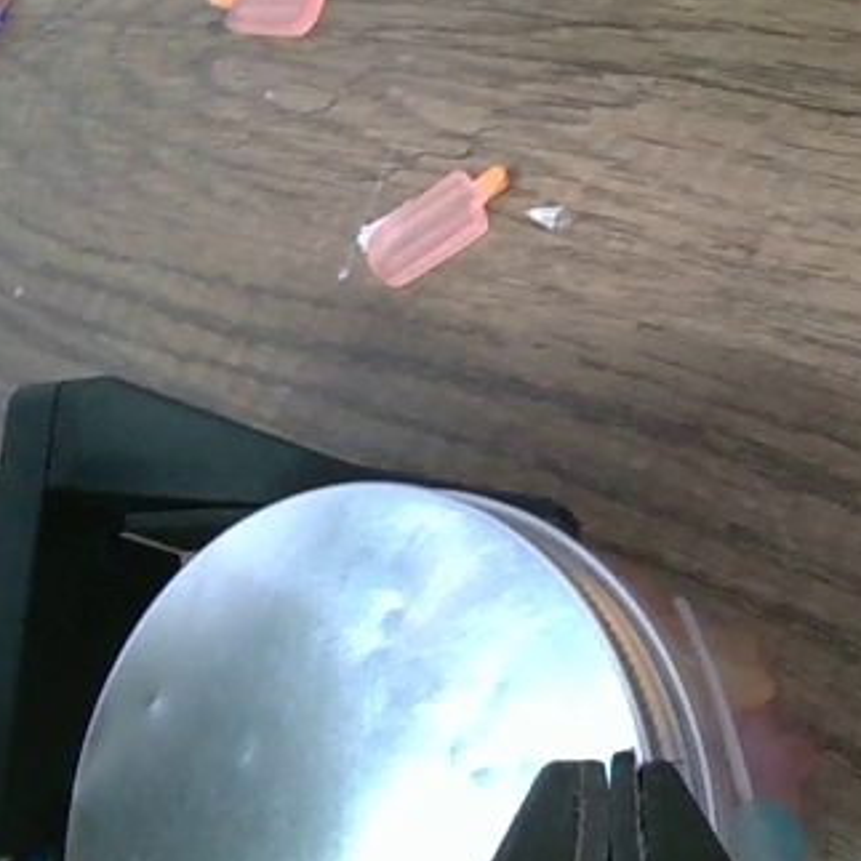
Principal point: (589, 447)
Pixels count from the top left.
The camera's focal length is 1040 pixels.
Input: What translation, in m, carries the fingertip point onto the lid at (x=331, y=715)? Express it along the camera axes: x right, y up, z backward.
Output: (-0.031, 0.004, -0.023)
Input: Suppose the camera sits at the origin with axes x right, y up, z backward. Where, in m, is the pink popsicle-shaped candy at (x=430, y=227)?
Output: (-0.033, 0.046, -0.217)
